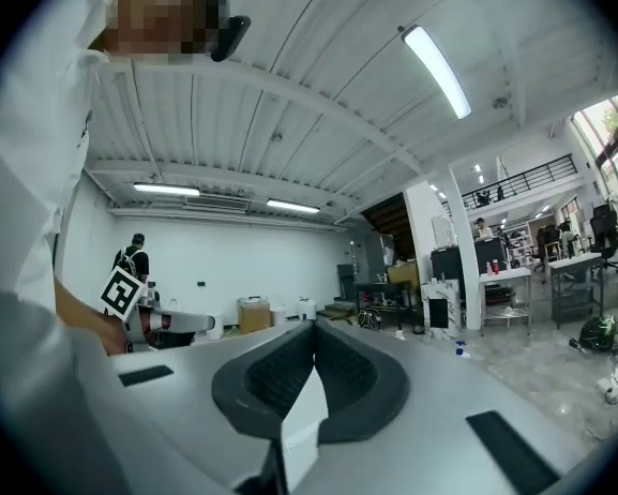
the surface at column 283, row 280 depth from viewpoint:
4.268 m
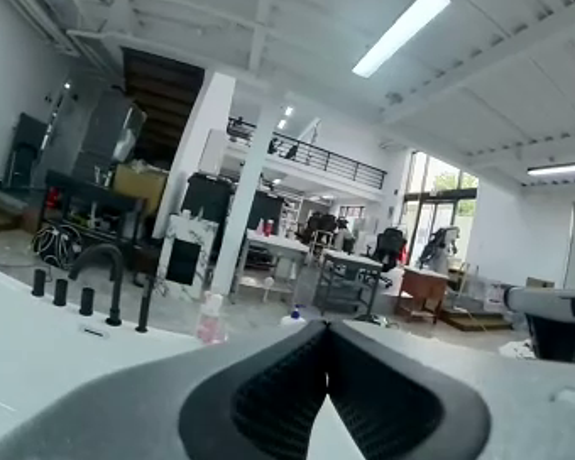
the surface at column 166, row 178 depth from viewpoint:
3.081 m
